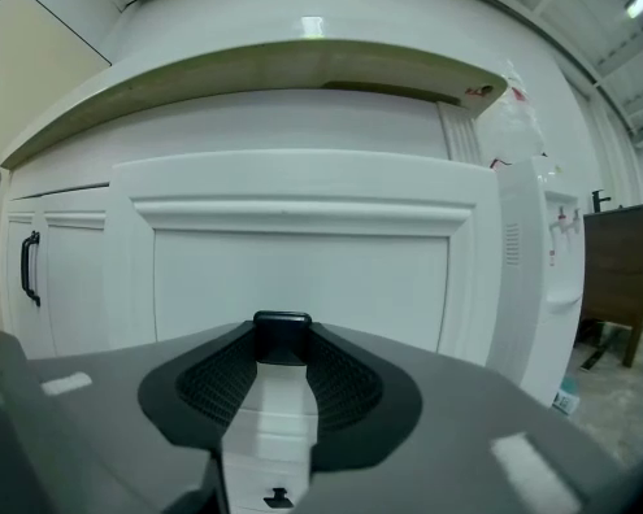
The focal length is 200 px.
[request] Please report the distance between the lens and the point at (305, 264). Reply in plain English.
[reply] 127 millimeters.
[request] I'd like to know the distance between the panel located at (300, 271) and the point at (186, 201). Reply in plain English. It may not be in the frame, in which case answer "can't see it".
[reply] Looks like 89 millimeters.
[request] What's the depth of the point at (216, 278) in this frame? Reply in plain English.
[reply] About 121 millimeters.
